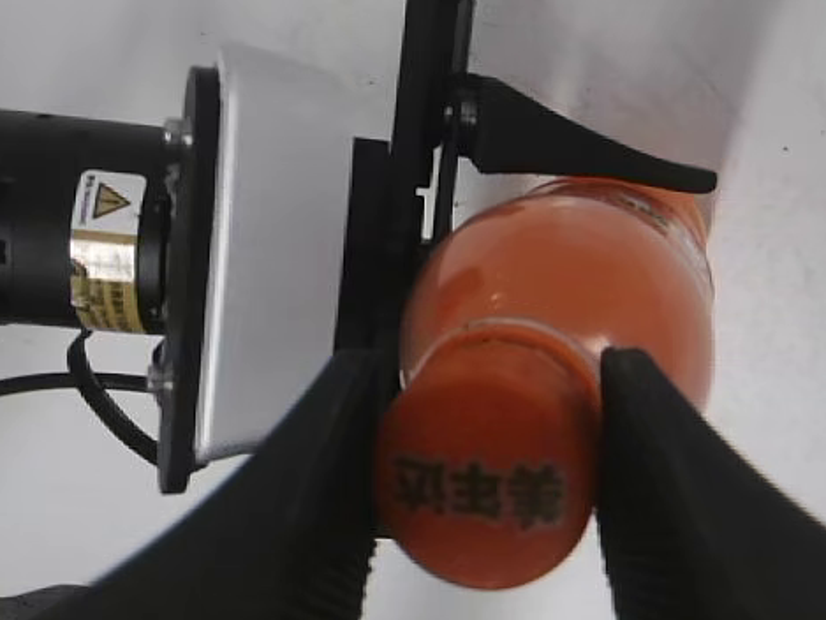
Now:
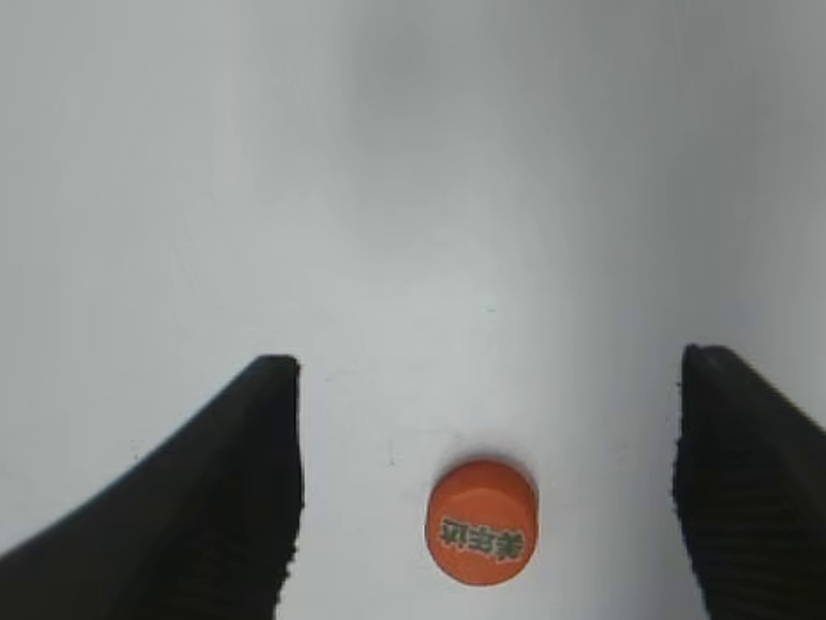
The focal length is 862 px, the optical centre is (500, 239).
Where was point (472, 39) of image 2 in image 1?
out of view
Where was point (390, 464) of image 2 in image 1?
out of view
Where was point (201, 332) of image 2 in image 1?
out of view
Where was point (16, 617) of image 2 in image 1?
on the gripper
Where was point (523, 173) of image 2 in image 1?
out of view
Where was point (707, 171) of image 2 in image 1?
out of view
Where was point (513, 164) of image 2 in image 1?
out of view
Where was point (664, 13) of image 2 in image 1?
out of view
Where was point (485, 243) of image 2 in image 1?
out of view
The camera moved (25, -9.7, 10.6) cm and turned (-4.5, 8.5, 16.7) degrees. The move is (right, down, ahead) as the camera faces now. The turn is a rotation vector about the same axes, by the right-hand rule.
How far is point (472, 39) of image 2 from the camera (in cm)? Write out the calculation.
Same point in image 1: out of view, so can't triangulate
Estimated depth ≈ 20.0 cm
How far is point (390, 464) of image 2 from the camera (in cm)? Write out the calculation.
Same point in image 1: out of view, so can't triangulate
Estimated depth ≈ 22.7 cm
